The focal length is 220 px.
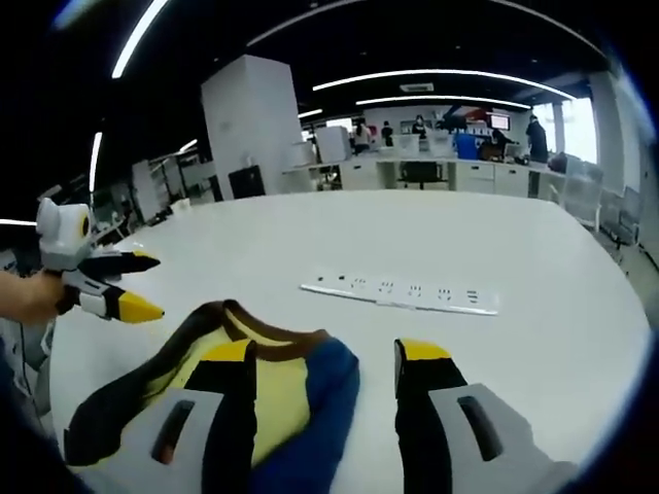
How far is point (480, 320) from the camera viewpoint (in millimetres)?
204

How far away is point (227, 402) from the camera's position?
0.202 ft

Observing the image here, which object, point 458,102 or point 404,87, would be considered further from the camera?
point 458,102

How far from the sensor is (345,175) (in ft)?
7.084

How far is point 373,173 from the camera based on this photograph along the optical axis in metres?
2.036

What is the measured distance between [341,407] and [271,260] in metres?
0.334

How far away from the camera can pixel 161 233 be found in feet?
2.980

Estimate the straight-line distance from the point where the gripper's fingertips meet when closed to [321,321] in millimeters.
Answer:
144

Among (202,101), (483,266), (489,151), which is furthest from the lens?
(202,101)

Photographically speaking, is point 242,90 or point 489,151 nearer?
point 489,151

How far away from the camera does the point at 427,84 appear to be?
4203mm

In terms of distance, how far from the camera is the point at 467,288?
0.848ft

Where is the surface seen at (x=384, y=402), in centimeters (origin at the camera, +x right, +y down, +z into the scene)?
(5.3, 13.9, 15.4)

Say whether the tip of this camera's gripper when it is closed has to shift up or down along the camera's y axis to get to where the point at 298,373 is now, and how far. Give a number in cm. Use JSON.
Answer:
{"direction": "down", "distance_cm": 6.9}

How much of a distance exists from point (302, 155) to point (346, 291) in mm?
2329

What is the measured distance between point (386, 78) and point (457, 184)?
4.673 meters

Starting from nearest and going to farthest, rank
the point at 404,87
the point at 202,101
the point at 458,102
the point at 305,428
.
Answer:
the point at 305,428 < the point at 202,101 < the point at 404,87 < the point at 458,102

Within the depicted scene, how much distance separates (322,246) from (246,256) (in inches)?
6.87

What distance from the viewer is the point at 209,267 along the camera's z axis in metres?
0.456

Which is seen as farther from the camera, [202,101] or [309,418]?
[202,101]

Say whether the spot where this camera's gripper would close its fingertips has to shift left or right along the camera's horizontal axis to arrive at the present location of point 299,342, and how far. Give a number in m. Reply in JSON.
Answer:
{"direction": "left", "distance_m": 0.040}

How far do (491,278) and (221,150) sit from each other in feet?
11.034

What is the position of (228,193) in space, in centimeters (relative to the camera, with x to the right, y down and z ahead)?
(-148.4, -81.9, 302.9)

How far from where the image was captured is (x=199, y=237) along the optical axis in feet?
2.231

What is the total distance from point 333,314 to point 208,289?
25.2cm

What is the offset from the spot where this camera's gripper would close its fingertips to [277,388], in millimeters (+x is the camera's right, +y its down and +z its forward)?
(-58, 81, 48)

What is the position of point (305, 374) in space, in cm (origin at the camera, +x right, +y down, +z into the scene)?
(-2.0, 12.4, 18.8)
